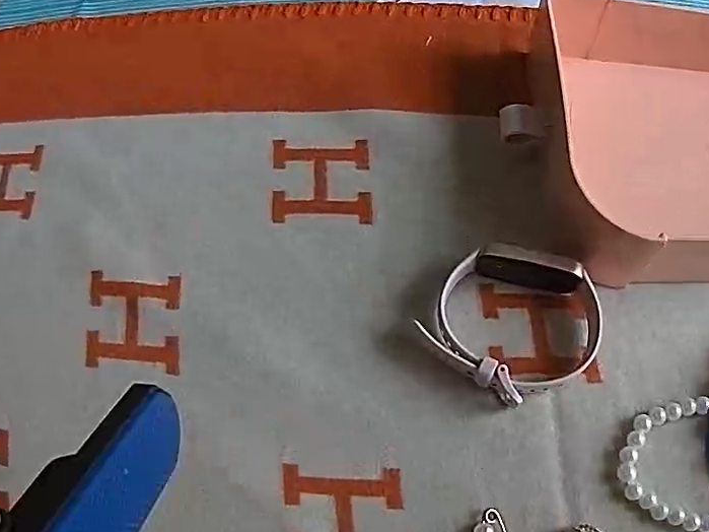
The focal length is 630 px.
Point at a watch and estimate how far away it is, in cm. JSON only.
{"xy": [515, 265], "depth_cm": 25.0}
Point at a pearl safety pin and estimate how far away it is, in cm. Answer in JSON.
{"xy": [492, 527], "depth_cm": 21.6}
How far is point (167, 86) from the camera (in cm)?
30.3
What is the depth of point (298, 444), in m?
0.229
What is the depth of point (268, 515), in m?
0.215
